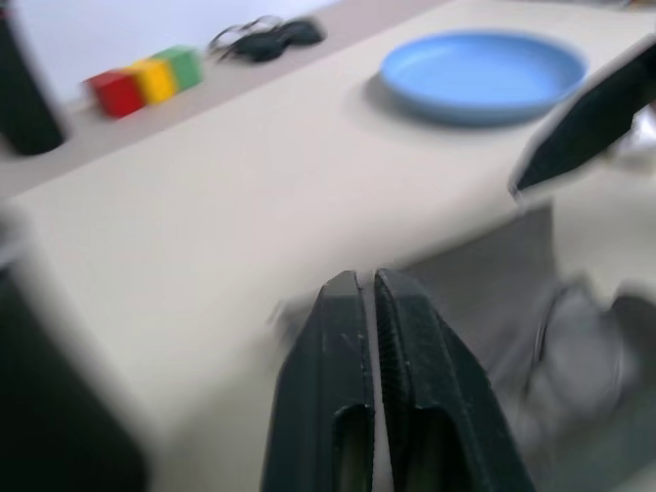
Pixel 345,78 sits 18.6in from the camera.
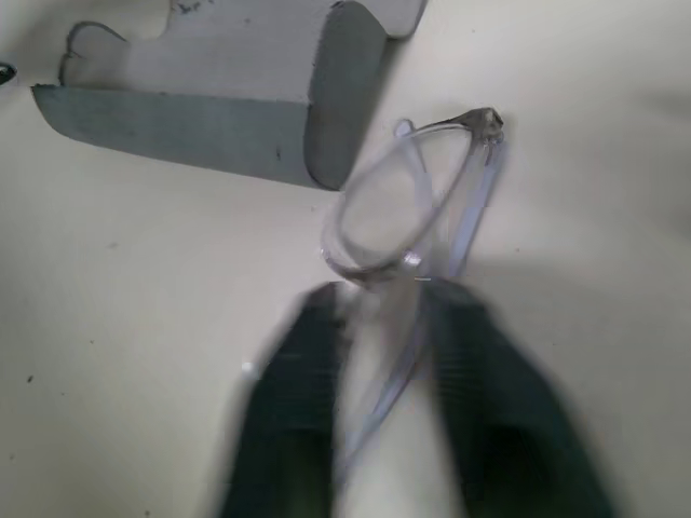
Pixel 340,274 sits 5.0in from the camera.
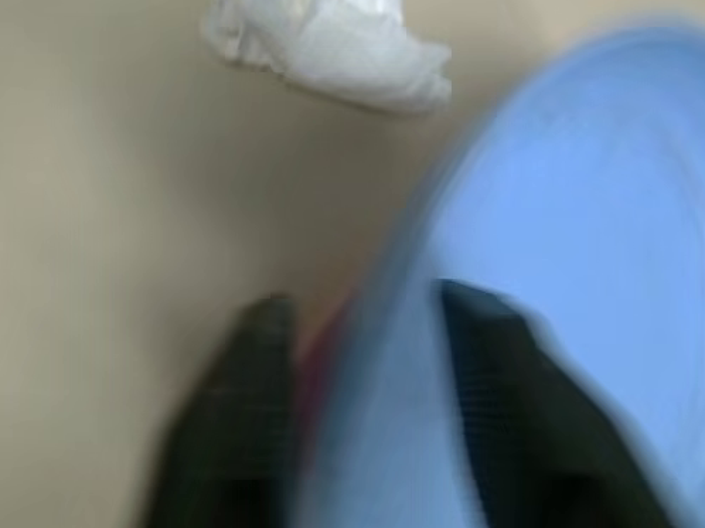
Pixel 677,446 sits 7.5in from the camera.
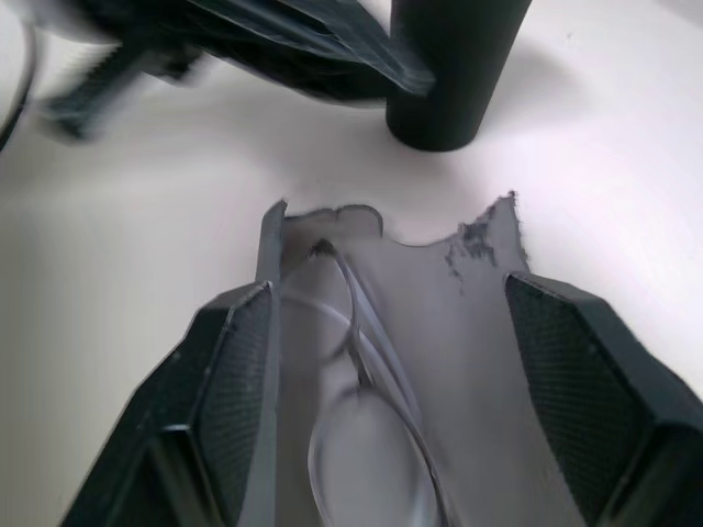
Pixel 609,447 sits 2.5in from the camera.
